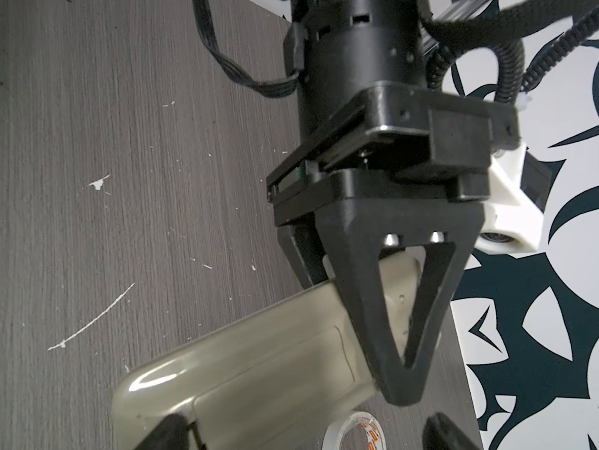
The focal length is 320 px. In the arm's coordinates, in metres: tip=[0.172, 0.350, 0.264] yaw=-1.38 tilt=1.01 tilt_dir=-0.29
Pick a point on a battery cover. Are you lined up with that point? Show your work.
Battery cover: pixel (277, 403)
Spot straight below the gripper: (272, 424)
Gap right in the picture ≈ 0.001 m
Gap up in the picture ≈ 0.007 m
Picture right, in the arm's axes = (cos(yaw), sin(yaw)) = (cos(-1.38), sin(-1.38)) = (0.190, -0.982)
Picture up, in the arm's axes = (-sin(yaw), cos(yaw)) = (0.982, 0.190)
Move = gap right × picture right + gap up × picture up = 0.001 × (0.190, -0.982) + 0.007 × (0.982, 0.190) = (0.007, 0.000) m
Target = tip + move = (0.172, 0.350) + (0.007, 0.000) = (0.179, 0.350) m
Length of the move = √(0.007² + 0.000²) = 0.007 m
Lined up (within 0.02 m)? 0.007 < 0.02, so yes
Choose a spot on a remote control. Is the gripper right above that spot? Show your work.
Remote control: pixel (248, 348)
Spot straight below the gripper: (272, 424)
Gap right in the picture ≈ -0.011 m
Gap up in the picture ≈ 0.022 m
Picture right, in the arm's axes = (cos(yaw), sin(yaw)) = (cos(-1.38), sin(-1.38)) = (0.190, -0.982)
Picture up, in the arm's axes = (-sin(yaw), cos(yaw)) = (0.982, 0.190)
Move = gap right × picture right + gap up × picture up = -0.011 × (0.190, -0.982) + 0.022 × (0.982, 0.190) = (0.020, 0.015) m
Target = tip + move = (0.172, 0.350) + (0.020, 0.015) = (0.192, 0.365) m
Length of the move = √(0.020² + 0.015²) = 0.025 m
Lined up (within 0.02 m)? 0.025 ≥ 0.02, so no
